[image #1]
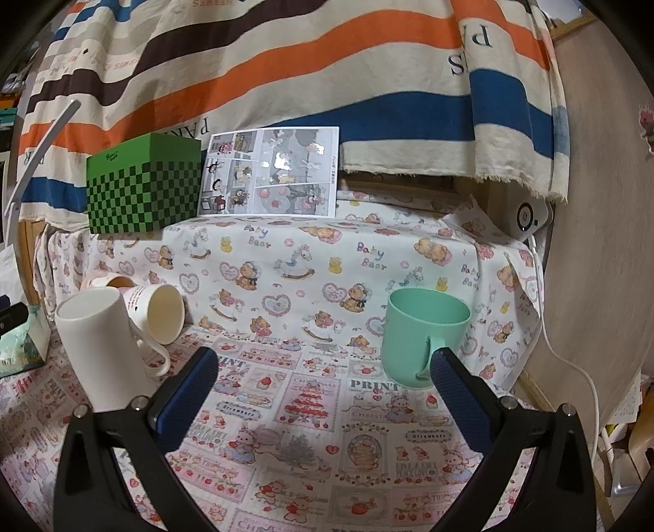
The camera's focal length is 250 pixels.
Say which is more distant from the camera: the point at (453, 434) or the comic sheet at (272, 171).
The comic sheet at (272, 171).
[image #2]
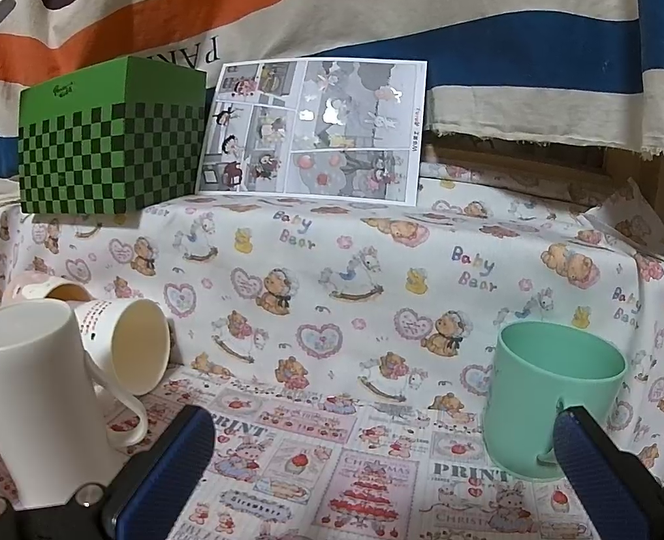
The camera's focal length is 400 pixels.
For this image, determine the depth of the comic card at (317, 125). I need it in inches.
About 14.9 inches.
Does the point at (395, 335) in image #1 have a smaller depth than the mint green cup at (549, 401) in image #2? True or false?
False.
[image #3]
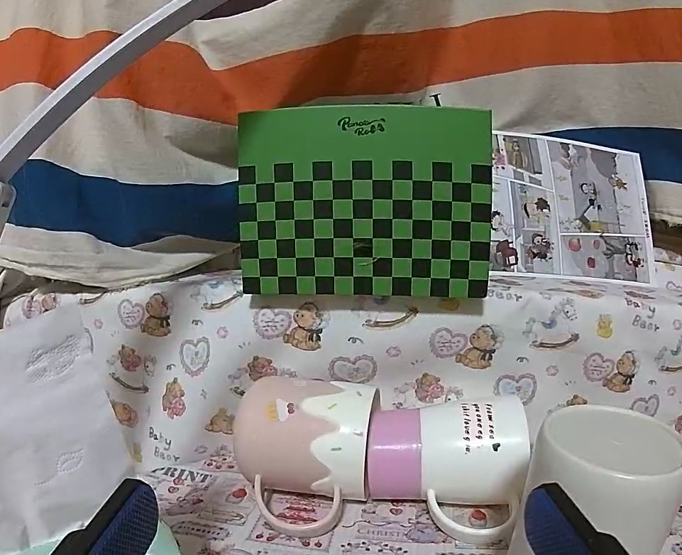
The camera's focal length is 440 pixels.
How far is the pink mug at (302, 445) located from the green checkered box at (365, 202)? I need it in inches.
About 6.4 inches.
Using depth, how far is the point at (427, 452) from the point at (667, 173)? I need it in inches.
About 16.2 inches.
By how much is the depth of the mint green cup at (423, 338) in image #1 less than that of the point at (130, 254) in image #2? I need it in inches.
4.8 inches.
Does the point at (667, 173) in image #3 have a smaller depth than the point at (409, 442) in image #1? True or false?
False.
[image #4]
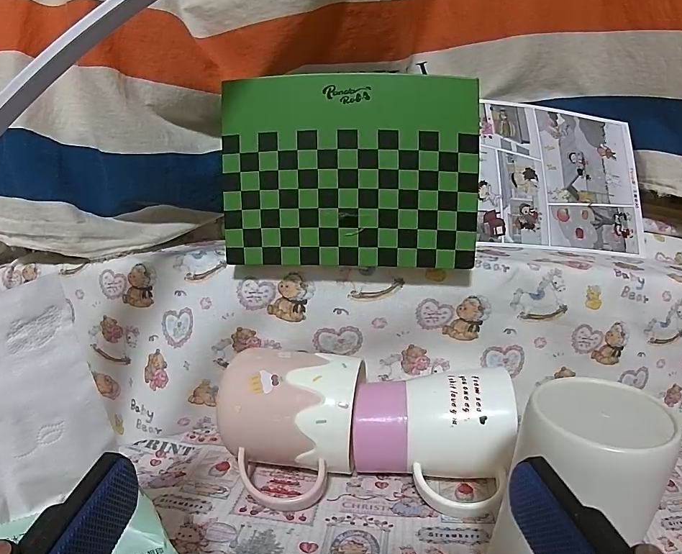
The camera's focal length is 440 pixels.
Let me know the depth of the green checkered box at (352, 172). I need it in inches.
About 11.2 inches.
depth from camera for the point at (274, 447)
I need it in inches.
About 10.5 inches.
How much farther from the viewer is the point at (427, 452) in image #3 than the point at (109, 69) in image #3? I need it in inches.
About 2.4 inches.
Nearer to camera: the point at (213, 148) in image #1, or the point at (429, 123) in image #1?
The point at (429, 123) in image #1.
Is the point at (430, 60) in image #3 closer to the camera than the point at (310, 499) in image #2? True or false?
False.
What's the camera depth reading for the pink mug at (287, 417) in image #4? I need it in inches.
About 10.3 inches.
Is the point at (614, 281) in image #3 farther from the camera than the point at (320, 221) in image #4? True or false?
True.
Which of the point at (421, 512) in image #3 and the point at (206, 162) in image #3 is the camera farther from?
The point at (206, 162) in image #3.
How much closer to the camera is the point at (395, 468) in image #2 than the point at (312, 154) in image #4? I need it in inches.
1.8 inches.
